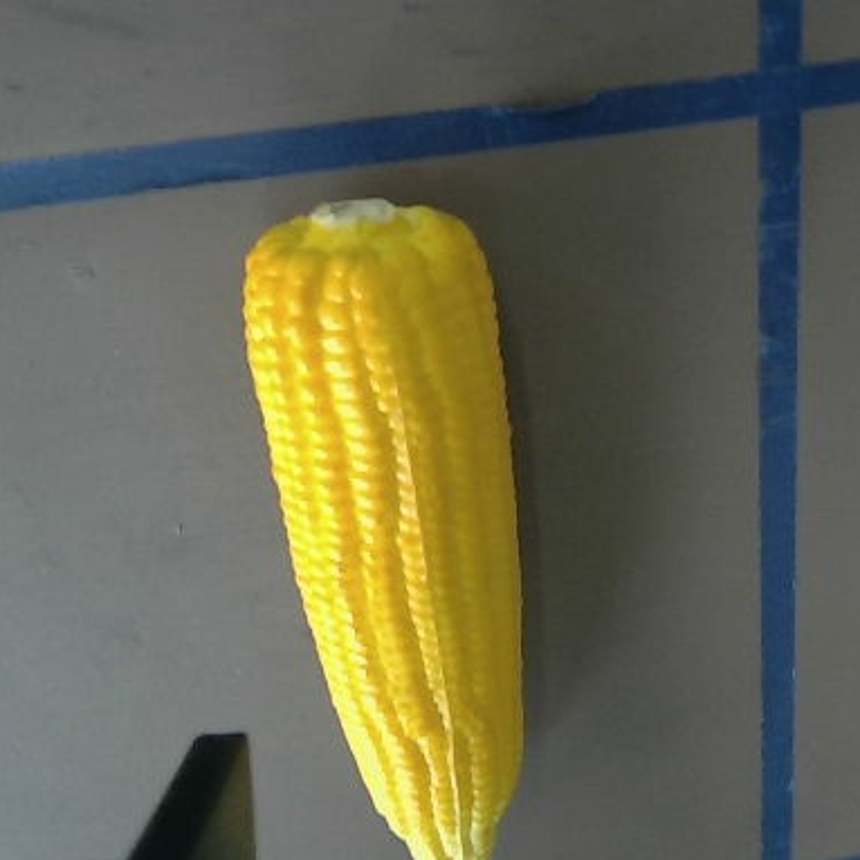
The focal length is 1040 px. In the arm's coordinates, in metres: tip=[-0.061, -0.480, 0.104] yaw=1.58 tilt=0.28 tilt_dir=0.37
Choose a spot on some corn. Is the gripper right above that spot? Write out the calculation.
Corn: at (371, 326)
Where the gripper would land: (505, 537)
Error right in the image: about -0.026 m
Error up in the image: about 0.051 m
Image right, in the arm's axes = (cos(yaw), sin(yaw)) = (cos(1.58), sin(1.58)) = (-0.009, 1.000)
Image up, in the arm's axes = (-sin(yaw), cos(yaw)) = (-1.000, -0.009)
Move = error right * image right + error up * image up = -0.026 * (-0.009, 1.000) + 0.051 * (-1.000, -0.009) = (-0.051, -0.026) m
New position = tip + move = (-0.061, -0.480) + (-0.051, -0.026) = (-0.112, -0.506) m
Distance to move = sqrt((-0.051)^2 + (-0.026)^2) = 0.057 m
Lined up (within 0.02 m)? 0.057 >= 0.02, so no
